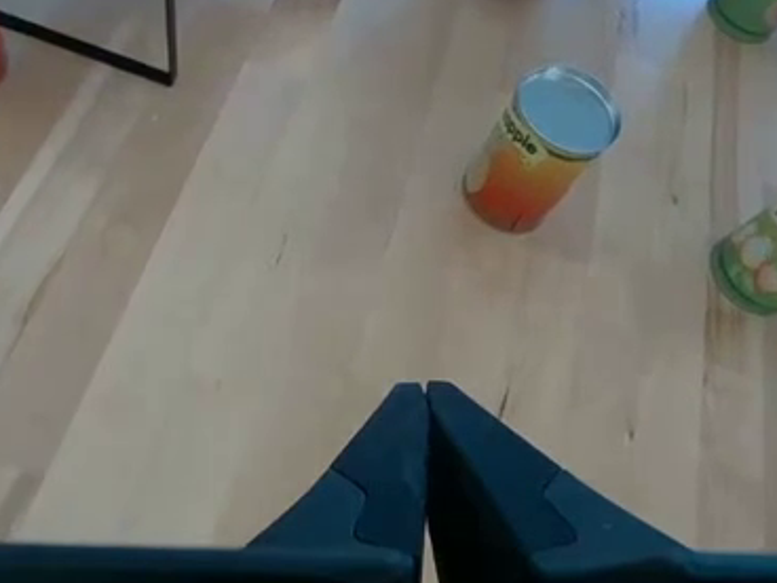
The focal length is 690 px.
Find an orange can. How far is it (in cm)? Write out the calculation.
Pixel: (556, 127)
Edge pixels: (475, 212), (595, 81)
Apparent size = sqrt((595 - 475)**2 + (212 - 81)**2) = 178 px
True size ~ 11.4 cm
Distance = focal length * true size / apparent size = 690 * 11.4 / 178 = 44.2 cm
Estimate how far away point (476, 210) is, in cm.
48.4
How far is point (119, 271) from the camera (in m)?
0.417
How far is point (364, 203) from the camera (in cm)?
47.3
